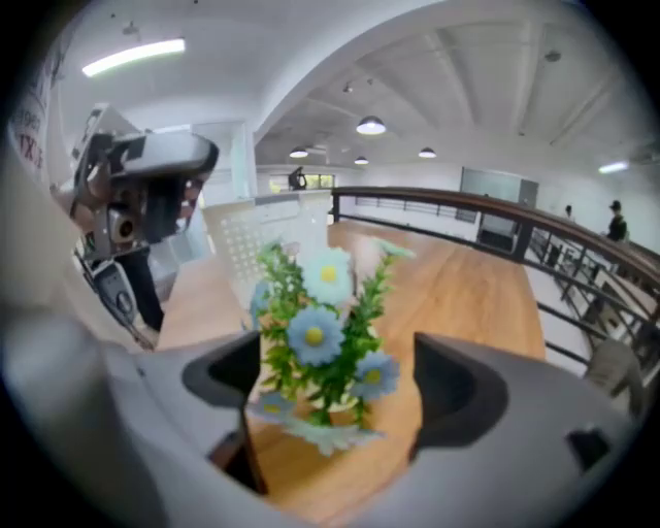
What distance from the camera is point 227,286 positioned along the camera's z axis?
378 millimetres

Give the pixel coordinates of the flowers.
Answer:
(325, 330)

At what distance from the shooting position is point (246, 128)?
206.6 cm
